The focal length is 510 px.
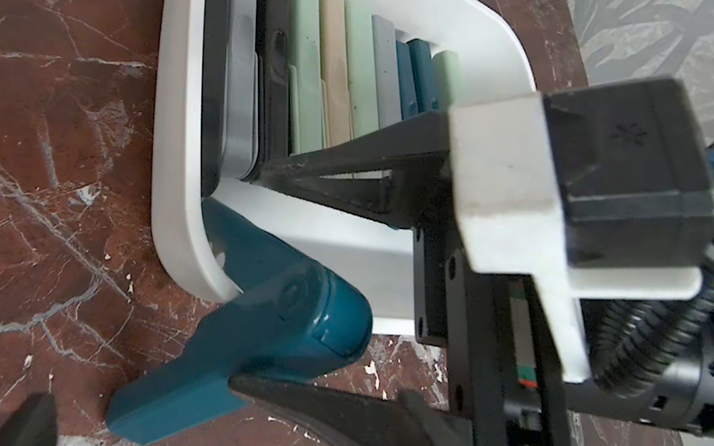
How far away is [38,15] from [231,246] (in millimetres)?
159

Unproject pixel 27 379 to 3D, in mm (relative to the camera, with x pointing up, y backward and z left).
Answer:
(-69, -219, 149)

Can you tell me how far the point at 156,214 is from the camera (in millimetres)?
244

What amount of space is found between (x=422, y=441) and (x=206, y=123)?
0.215 metres

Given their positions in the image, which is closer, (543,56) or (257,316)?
(257,316)

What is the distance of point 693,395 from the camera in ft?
0.686

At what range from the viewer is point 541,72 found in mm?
715

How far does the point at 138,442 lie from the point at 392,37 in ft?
1.040

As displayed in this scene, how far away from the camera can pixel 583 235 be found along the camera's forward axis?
0.131m

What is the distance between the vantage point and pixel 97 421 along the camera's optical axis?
0.243 meters

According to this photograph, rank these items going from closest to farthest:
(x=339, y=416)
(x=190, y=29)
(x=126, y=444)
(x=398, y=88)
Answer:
(x=339, y=416) → (x=190, y=29) → (x=126, y=444) → (x=398, y=88)

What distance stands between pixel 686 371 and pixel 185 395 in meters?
0.172

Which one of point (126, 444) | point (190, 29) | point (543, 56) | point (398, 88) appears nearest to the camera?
point (190, 29)

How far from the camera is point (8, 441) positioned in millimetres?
75

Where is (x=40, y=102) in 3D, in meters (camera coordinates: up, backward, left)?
(0.056, -0.232, 0.163)

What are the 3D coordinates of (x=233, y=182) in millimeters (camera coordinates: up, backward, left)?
(23, -317, 78)

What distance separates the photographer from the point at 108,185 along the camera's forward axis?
0.257m

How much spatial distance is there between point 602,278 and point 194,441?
0.726 ft

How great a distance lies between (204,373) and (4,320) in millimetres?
99

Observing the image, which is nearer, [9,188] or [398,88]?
[9,188]

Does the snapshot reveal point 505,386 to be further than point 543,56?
No

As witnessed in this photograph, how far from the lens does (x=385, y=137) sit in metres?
0.213

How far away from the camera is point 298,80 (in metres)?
0.330
